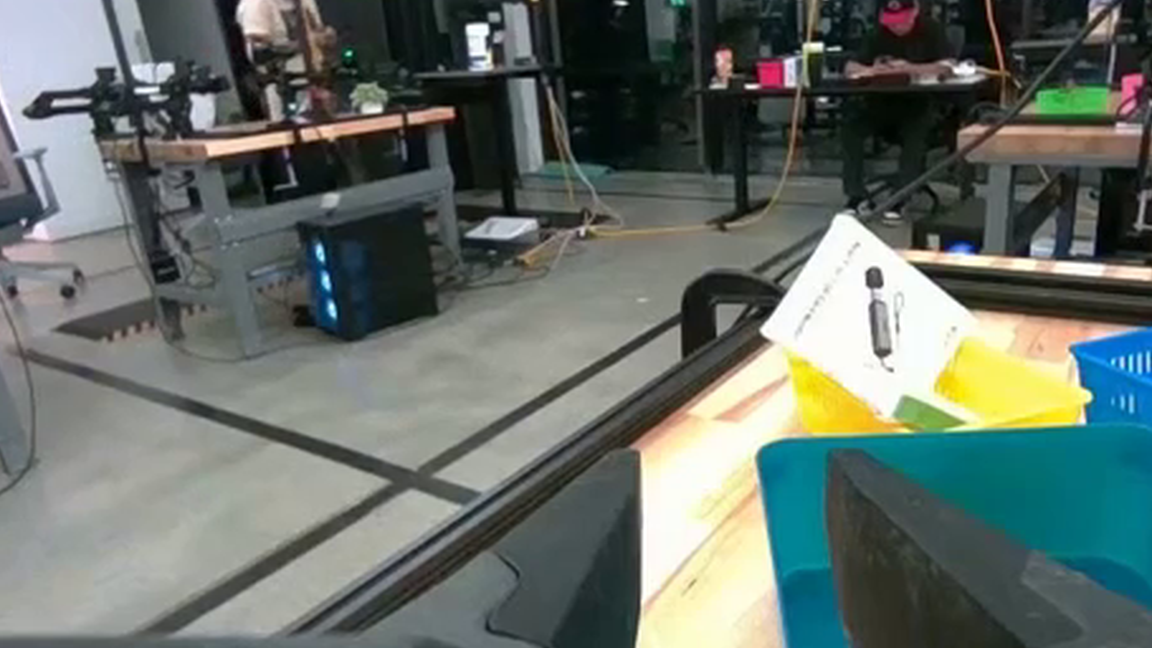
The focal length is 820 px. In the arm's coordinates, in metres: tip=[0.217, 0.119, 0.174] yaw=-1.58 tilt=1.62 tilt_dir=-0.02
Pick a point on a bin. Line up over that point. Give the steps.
Bin: pixel (1041, 512)
Where the gripper would land: below the image
Gap right in the image ≈ 0.159 m
Gap up in the image ≈ 0.248 m
Image right, in the arm's axes = (cos(yaw), sin(yaw)) = (cos(-1.58), sin(-1.58)) = (-0.009, -1.000)
Image up, in the arm's axes = (-sin(yaw), cos(yaw)) = (1.000, -0.009)
Move = gap right * image right + gap up * image up = 0.159 * (-0.009, -1.000) + 0.248 * (1.000, -0.009) = (0.247, -0.161) m
Target = tip + move = (0.217, 0.119) + (0.247, -0.161) = (0.464, -0.042) m
Length of the move = sqrt(0.247^2 + (-0.161)^2) = 0.295 m
Lined up to begin with (within 0.02 m)? 0.295 >= 0.02, so no
